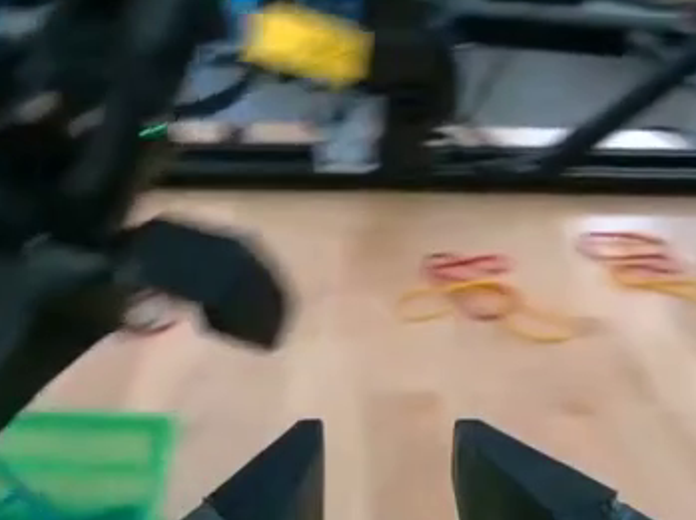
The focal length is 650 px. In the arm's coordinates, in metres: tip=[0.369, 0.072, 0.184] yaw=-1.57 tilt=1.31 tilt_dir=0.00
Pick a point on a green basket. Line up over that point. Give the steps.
Green basket: at (36, 517)
Spot straight below the gripper: below the image
Gap right in the image: about -0.157 m
Gap up in the image: about 0.132 m
Image right, in the arm's axes = (cos(yaw), sin(yaw)) = (cos(-1.57), sin(-1.57)) = (0.001, -1.000)
Image up, in the arm's axes = (-sin(yaw), cos(yaw)) = (1.000, 0.001)
Move = gap right * image right + gap up * image up = -0.157 * (0.001, -1.000) + 0.132 * (1.000, 0.001) = (0.132, 0.157) m
Goal = tip + move = (0.369, 0.072) + (0.132, 0.157) = (0.501, 0.229) m
Length of the move = sqrt(0.132^2 + 0.157^2) = 0.205 m
Lined up to begin with (within 0.02 m)? 0.205 >= 0.02, so no
